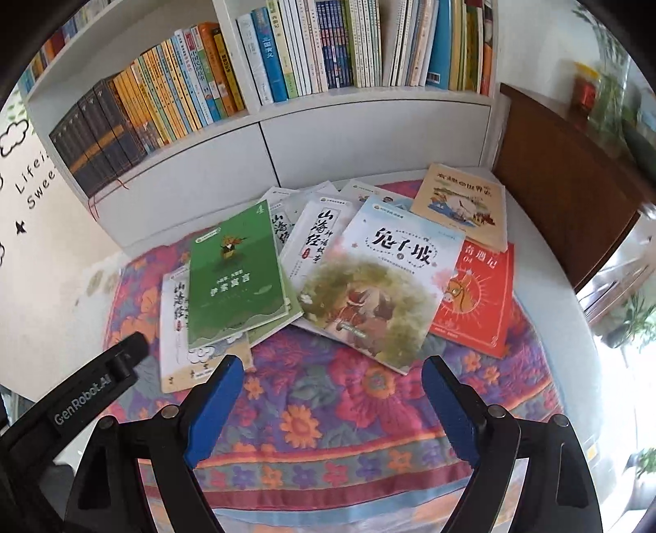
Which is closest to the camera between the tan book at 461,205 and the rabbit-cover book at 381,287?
the rabbit-cover book

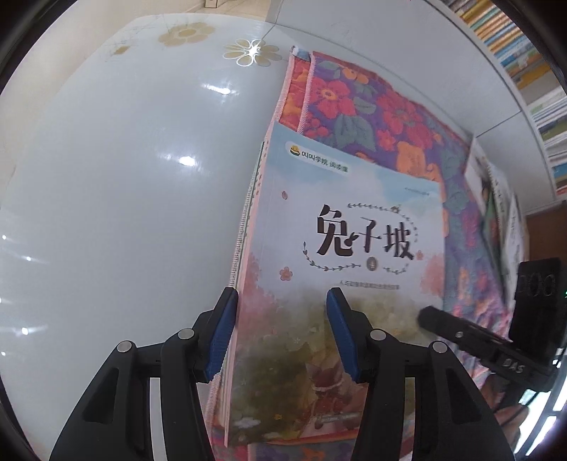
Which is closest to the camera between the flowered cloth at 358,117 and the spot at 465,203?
the flowered cloth at 358,117

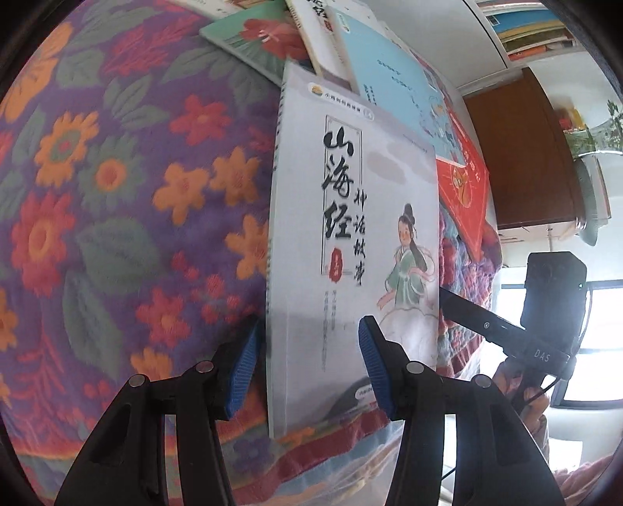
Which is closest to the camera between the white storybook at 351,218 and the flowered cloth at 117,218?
the flowered cloth

